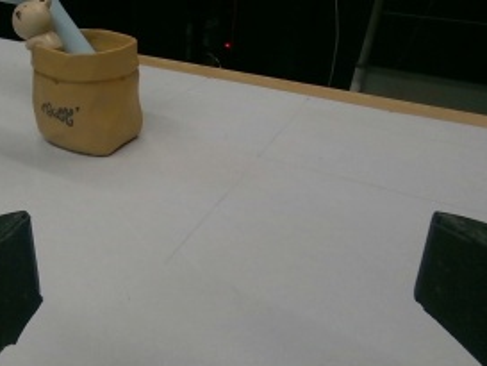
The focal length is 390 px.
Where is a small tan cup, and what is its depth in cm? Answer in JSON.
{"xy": [84, 84], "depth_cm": 26.4}
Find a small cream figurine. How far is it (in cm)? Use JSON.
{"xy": [29, 20], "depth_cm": 25.7}
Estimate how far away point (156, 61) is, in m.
0.53
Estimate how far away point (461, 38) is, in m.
1.33
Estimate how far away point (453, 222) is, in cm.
8.0
